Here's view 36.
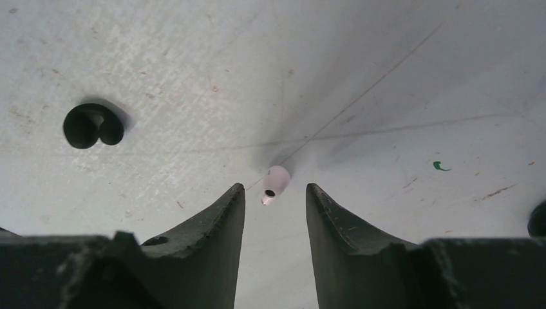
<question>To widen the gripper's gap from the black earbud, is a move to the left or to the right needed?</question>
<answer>Right.</answer>
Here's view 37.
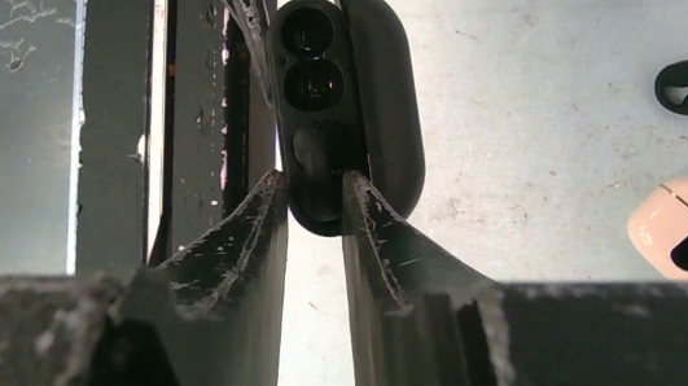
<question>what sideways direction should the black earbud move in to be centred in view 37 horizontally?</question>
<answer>Left.</answer>
